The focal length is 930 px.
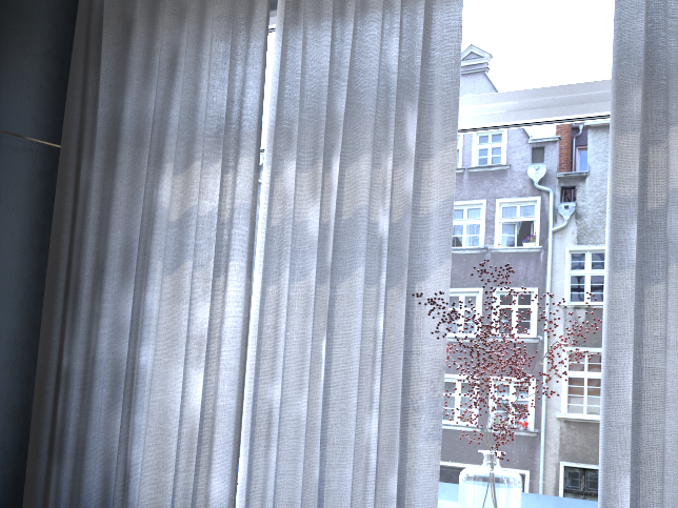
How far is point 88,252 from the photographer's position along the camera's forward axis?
11.0 feet

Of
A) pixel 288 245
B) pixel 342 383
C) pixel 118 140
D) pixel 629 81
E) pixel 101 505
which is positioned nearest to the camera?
pixel 629 81

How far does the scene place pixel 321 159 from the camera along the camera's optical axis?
292 centimetres

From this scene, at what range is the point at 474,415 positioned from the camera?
294 cm

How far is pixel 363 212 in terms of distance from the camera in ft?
9.25

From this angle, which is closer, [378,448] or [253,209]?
[378,448]

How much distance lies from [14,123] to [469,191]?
1.78 meters

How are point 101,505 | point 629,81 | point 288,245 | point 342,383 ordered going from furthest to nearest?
1. point 101,505
2. point 288,245
3. point 342,383
4. point 629,81

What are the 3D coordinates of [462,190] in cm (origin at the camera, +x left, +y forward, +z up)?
(-40, 309, 21)

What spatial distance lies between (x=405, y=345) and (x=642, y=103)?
0.89m

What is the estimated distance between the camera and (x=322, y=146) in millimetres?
2931

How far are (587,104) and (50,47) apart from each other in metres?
2.13

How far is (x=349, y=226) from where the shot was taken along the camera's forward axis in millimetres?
2796

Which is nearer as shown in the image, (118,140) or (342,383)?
(342,383)

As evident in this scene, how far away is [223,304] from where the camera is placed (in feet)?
9.93

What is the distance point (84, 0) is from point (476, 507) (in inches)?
93.4

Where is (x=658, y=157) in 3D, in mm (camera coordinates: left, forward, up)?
(-788, 2358, 239)

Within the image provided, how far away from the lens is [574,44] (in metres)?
2.98

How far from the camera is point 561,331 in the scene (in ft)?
9.35

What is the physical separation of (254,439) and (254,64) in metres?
1.25

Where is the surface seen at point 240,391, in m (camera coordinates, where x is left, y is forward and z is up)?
(0.31, 2.90, -0.43)

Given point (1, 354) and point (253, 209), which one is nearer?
point (253, 209)

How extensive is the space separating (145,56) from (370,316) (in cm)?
138
